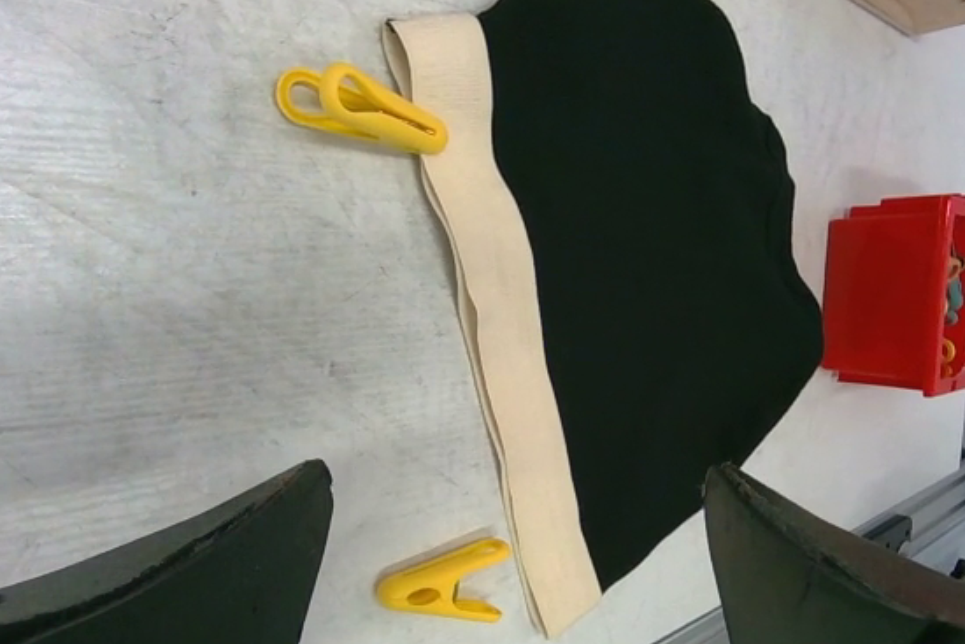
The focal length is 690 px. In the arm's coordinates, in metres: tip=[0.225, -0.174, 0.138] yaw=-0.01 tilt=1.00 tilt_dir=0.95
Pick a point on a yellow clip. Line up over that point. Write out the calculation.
Yellow clip: pixel (365, 109)
Where the gripper would land: (299, 411)
Offset right in the image ≈ 0.017 m
Offset up in the image ≈ 0.101 m
Image right, in the arm's axes = (cos(yaw), sin(yaw)) = (cos(-0.01), sin(-0.01)) = (1.000, -0.010)
Image up, in the arm's axes = (-sin(yaw), cos(yaw)) = (0.010, 1.000)
Move = offset right × image right + offset up × image up = 0.017 × (1.000, -0.010) + 0.101 × (0.010, 1.000) = (0.018, 0.101) m
Goal = tip + move = (0.225, -0.174) + (0.018, 0.101) = (0.243, -0.073) m
Length of the move = √(0.018² + 0.101²) = 0.103 m
Already lined up (within 0.02 m)? 0.103 ≥ 0.02, so no
